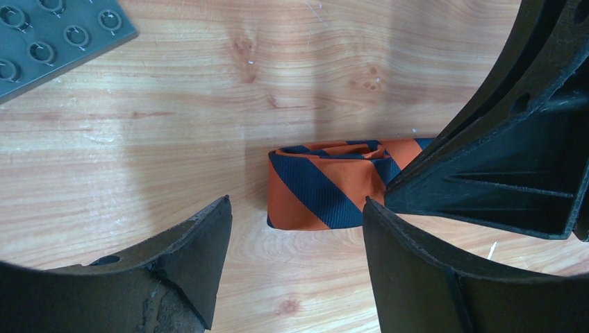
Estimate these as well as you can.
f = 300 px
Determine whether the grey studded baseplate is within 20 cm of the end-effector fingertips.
yes
